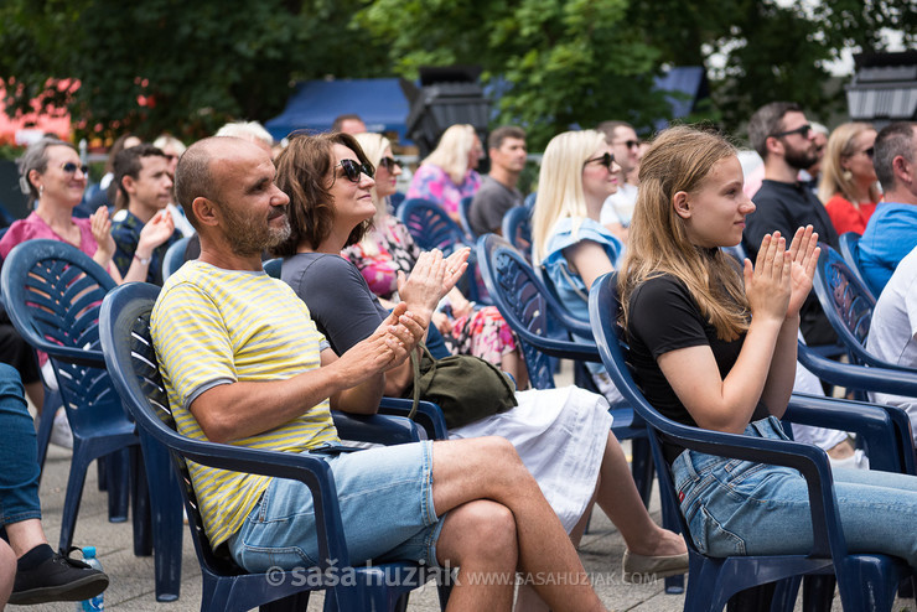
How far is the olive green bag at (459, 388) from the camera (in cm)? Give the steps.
Opposite edges: (402, 395), (515, 395)
Physical size ~ 34.4 cm
Size in pixels = 515 - 402 = 113 px
Focal length ~ 2160 px
Depth = focal length * physical size / size in pixels = 2160 * 34.4 / 113 = 657.6 cm
